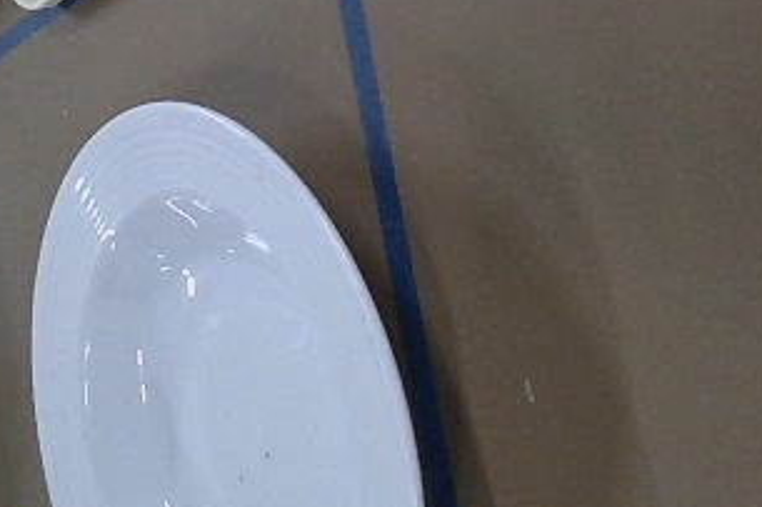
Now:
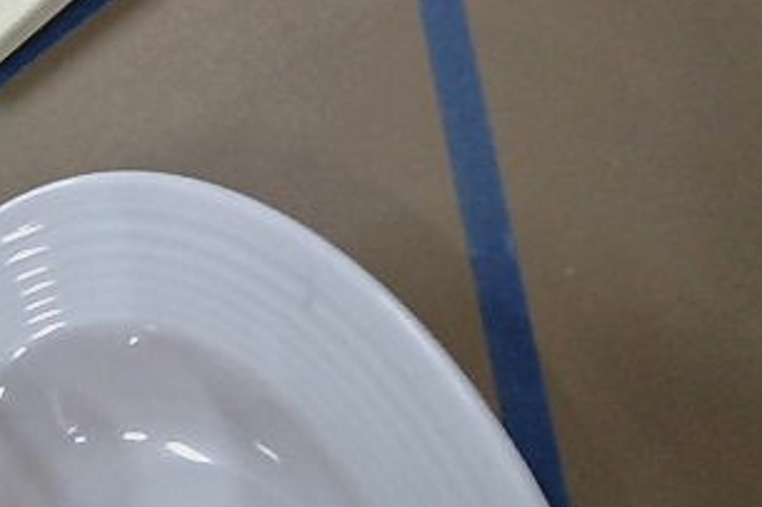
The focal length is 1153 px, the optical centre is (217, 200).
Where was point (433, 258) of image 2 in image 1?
[347, 145]
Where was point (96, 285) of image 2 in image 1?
[147, 164]
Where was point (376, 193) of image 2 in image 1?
[315, 102]
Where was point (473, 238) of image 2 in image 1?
[367, 134]
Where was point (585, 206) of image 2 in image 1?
[422, 119]
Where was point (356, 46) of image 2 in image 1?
[301, 6]
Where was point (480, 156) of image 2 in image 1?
[370, 84]
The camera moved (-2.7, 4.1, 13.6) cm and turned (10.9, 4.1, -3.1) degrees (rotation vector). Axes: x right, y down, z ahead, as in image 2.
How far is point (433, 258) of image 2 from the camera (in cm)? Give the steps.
In image 1: (347, 145)
Lens distortion: small
Corrected for the turn = (347, 145) rotated by (-10.9, -4.1, 3.1) degrees = (261, 370)
Shift in x = 261 - 433 = -172 px
Pixels from centre = 261 - 217 = 44 px
Depth = (focal length × move right - pixels from centre × move ahead) / shift = (1153 × (-2.7) - 44 × 13.6) / (-172) = (-3113.1 - 598.4) / (-172) = -3711.5 / (-172) = 21.6 cm
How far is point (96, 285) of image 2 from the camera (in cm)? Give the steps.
In image 1: (147, 164)
Lens distortion: small
Corrected for the turn = (147, 164) rotated by (-10.9, -4.1, 3.1) degrees = (58, 379)
Shift in y = 379 - 285 = 94 px
Pixels from centre = 379 - 200 = 179 px
Depth = (focal length × move down - pixels from centre × move ahead) / shift = (1153 × 4.1 - 179 × 13.6) / 94 = (4727.3 - 2434.4) / 94 = 2292.9 / 94 = 24.4 cm
